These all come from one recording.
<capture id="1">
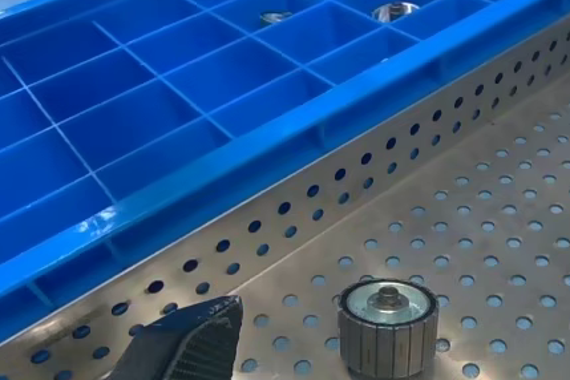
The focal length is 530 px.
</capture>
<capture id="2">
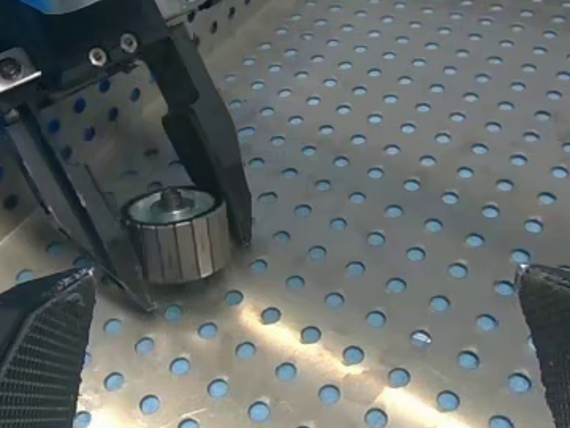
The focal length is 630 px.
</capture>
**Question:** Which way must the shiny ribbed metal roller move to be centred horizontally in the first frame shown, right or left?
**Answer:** Left

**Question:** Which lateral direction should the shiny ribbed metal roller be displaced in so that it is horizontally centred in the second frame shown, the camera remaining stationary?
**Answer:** Right

